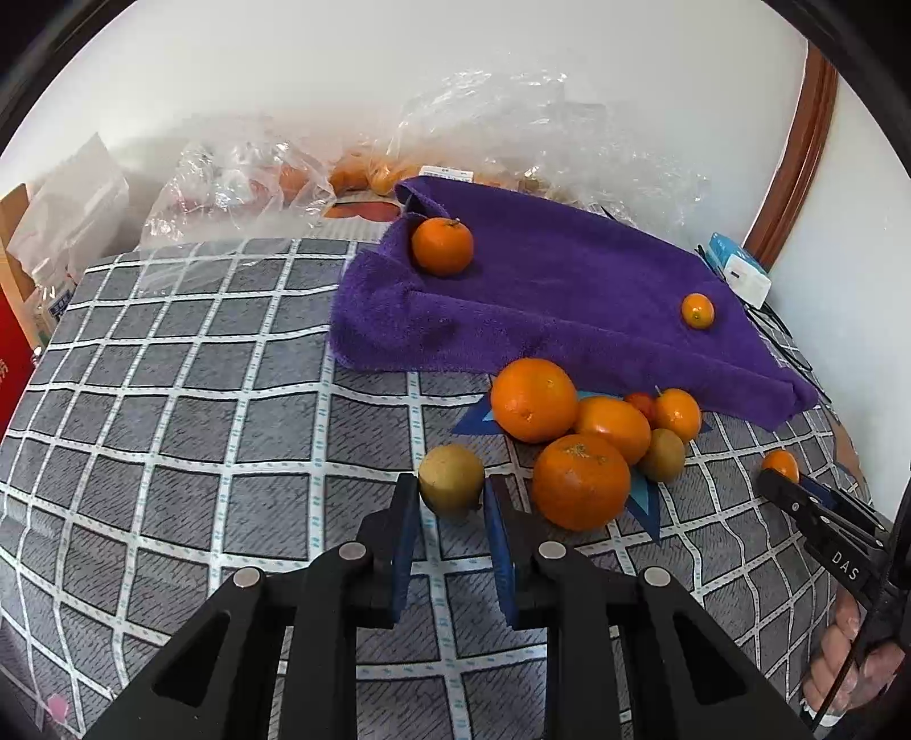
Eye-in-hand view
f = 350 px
[request] Suppose a person claims the small orange at column 698, row 311 is closer to the lens than the yellow-brown kiwi-like fruit at column 451, row 481. Is that person right or wrong?
[reply] Wrong.
[request] From the camera's view, would pushing the small orange at column 698, row 311 on its right side make it slide toward the mandarin at column 443, row 246?
[reply] Yes.
[request] In image terms, which way, left or right, should the gripper shift to go from the mandarin at column 443, row 246 over to the small orange at column 698, row 311?
[reply] Right.
[request] Suppose a toy car drives from the grey checked cloth at column 200, row 399 straight to the photo's right side. Does it have to cross the middle of the photo?
[reply] Yes.
